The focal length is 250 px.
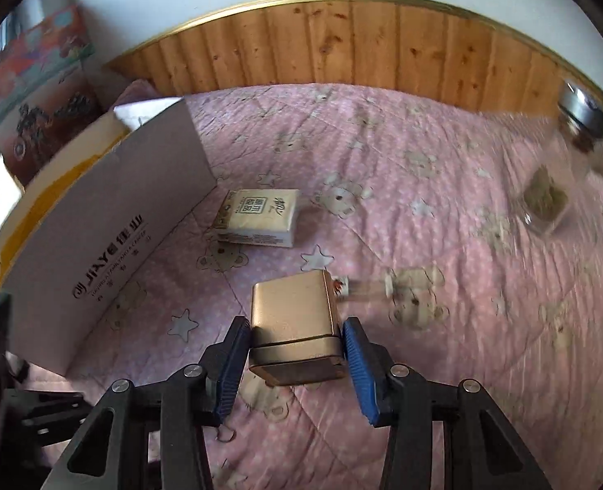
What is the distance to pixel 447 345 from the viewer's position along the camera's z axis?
15.6 cm

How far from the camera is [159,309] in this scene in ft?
0.654

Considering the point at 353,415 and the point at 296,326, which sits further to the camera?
the point at 353,415

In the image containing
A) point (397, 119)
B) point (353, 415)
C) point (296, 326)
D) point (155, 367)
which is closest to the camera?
point (296, 326)

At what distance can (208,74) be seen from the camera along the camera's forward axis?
1.778 ft

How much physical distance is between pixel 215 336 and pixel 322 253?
11.3 cm

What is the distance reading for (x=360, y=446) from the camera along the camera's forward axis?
4.84 inches

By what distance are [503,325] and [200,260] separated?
284 mm

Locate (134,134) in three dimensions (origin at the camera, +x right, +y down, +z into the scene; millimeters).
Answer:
(-147, -101, 172)

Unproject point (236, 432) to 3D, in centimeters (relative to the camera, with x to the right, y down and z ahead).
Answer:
(-4.5, 13.0, 13.5)

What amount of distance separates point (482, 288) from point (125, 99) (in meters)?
0.995

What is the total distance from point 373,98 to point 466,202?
0.970ft

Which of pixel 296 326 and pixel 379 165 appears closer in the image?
pixel 296 326

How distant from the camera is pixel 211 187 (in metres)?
0.288

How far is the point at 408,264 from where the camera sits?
7.98 inches

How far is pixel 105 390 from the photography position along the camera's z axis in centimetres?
15.0

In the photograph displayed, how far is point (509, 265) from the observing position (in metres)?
0.186
